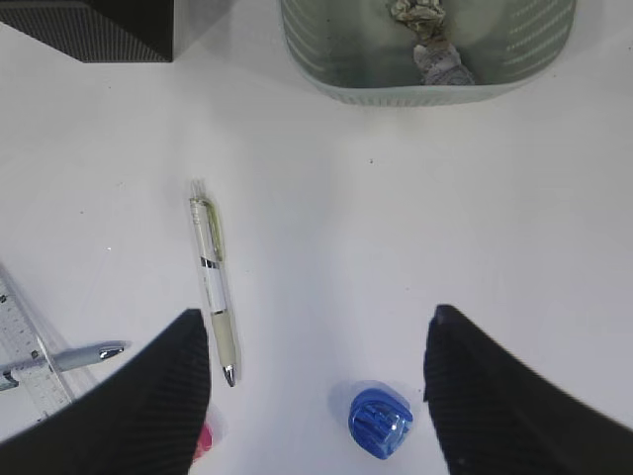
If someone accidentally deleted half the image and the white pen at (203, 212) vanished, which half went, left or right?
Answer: left
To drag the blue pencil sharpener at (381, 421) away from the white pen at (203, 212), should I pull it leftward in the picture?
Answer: no
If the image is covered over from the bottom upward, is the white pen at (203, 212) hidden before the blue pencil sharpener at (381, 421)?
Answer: no
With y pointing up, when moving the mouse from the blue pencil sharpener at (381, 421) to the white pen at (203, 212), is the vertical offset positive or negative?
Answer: positive
